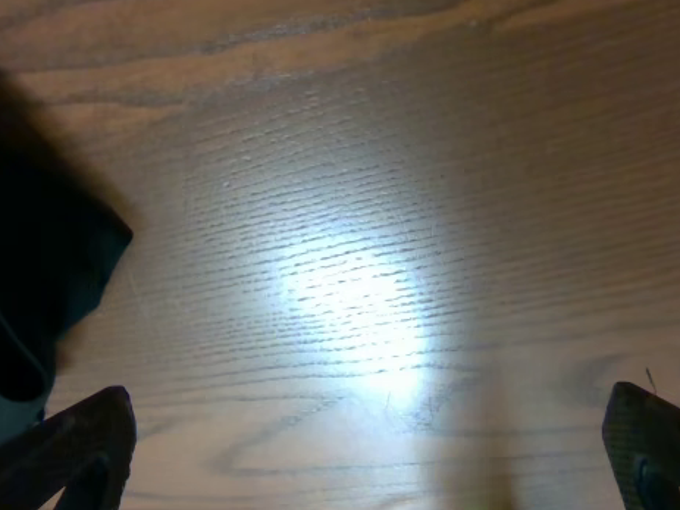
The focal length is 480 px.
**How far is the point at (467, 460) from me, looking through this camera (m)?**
0.306 m

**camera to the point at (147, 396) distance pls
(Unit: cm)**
30.5 cm

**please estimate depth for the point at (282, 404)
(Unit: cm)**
29.8 cm

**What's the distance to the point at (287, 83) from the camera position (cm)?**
21.2 cm

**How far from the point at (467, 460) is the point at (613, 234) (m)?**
0.171 m

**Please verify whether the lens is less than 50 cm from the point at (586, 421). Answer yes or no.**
yes

